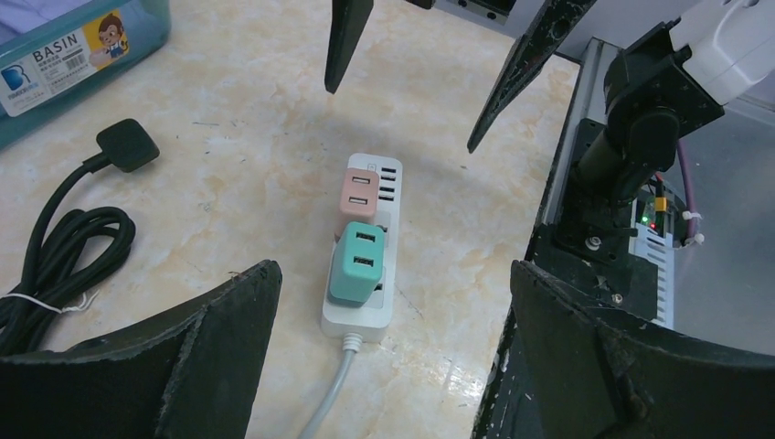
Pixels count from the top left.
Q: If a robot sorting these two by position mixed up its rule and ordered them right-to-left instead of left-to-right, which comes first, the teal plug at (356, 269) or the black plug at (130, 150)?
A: the teal plug
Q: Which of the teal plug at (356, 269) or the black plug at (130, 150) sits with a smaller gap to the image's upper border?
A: the black plug
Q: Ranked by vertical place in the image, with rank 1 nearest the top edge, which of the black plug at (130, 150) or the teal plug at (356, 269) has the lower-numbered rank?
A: the black plug
